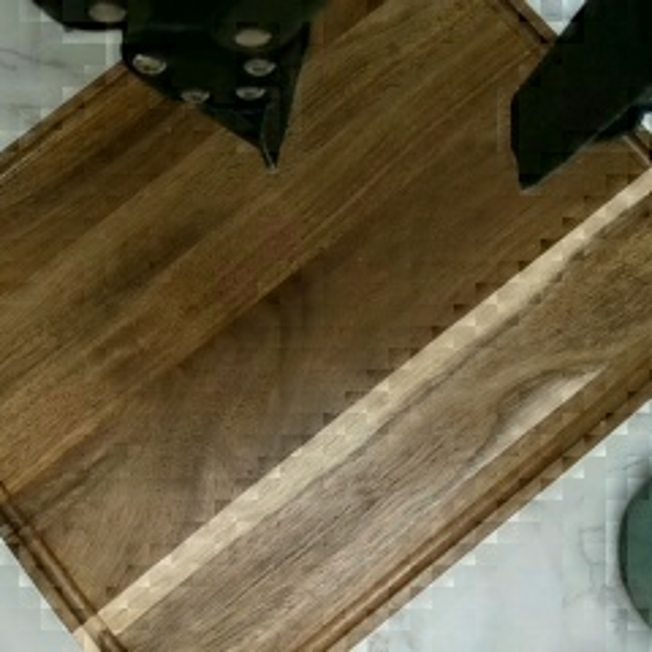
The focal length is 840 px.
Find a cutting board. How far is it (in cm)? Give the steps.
Pixel: (251, 373)
Endpoints: (126, 71), (483, 537)
Size in pixels = sqrt((483 - 126)^2 + (537 - 71)^2) = 587 px
True size ≈ 31.1 cm
Depth = focal length * true size / size in pixels = 840 * 31.1 / 587 = 44.5 cm
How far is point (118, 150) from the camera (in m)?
0.454
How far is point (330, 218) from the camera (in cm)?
44.4
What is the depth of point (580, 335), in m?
0.432
